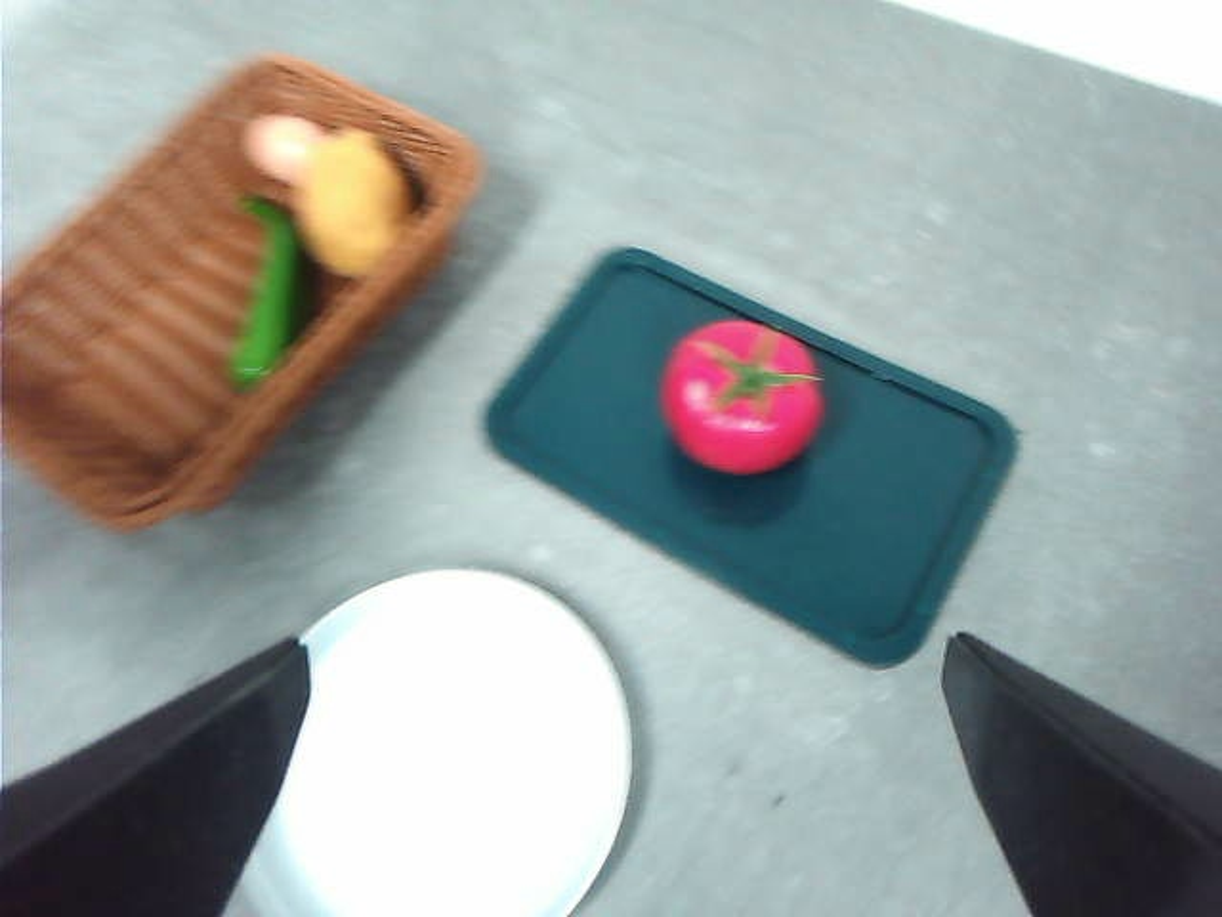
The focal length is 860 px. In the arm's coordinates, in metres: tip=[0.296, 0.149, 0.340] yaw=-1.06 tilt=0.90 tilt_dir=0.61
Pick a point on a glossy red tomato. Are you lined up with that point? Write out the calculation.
Glossy red tomato: at (739, 386)
Going straight down, the gripper lands at: (705, 864)
Error right in the picture ~ 0.028 m
Error up in the picture ~ 0.206 m
Picture right, in the arm's axes = (cos(yaw), sin(yaw)) = (cos(-1.06), sin(-1.06)) = (0.489, -0.872)
Picture up, in the arm's axes = (-sin(yaw), cos(yaw)) = (0.872, 0.489)
Move = error right * picture right + error up * picture up = 0.028 * (0.489, -0.872) + 0.206 * (0.872, 0.489) = (0.193, 0.076) m
New position = tip + move = (0.296, 0.149) + (0.193, 0.076) = (0.489, 0.225) m
Length of the move = sqrt(0.193**2 + 0.076**2) = 0.207 m
Lined up (within 0.02 m)? 0.207 >= 0.02, so no
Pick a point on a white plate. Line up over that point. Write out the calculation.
White plate: at (455, 782)
Going straight down, the gripper lands at: (705, 864)
Error right in the picture ~ -0.118 m
Error up in the picture ~ 0.035 m
Picture right, in the arm's axes = (cos(yaw), sin(yaw)) = (cos(-1.06), sin(-1.06)) = (0.489, -0.872)
Picture up, in the arm's axes = (-sin(yaw), cos(yaw)) = (0.872, 0.489)
Move = error right * picture right + error up * picture up = -0.118 * (0.489, -0.872) + 0.035 * (0.872, 0.489) = (-0.027, 0.120) m
New position = tip + move = (0.296, 0.149) + (-0.027, 0.120) = (0.269, 0.269) m
Length of the move = sqrt((-0.027)**2 + 0.120**2) = 0.123 m
Lined up already (within 0.02 m)? 0.123 >= 0.02, so no
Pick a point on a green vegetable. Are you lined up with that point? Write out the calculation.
Green vegetable: at (270, 329)
Going straight down, the gripper lands at: (705, 864)
Error right in the picture ~ -0.235 m
Error up in the picture ~ 0.273 m
Picture right, in the arm's axes = (cos(yaw), sin(yaw)) = (cos(-1.06), sin(-1.06)) = (0.489, -0.872)
Picture up, in the arm's axes = (-sin(yaw), cos(yaw)) = (0.872, 0.489)
Move = error right * picture right + error up * picture up = -0.235 * (0.489, -0.872) + 0.273 * (0.872, 0.489) = (0.123, 0.338) m
New position = tip + move = (0.296, 0.149) + (0.123, 0.338) = (0.419, 0.487) m
Length of the move = sqrt(0.123**2 + 0.338**2) = 0.360 m
Lined up (within 0.02 m)? 0.360 >= 0.02, so no
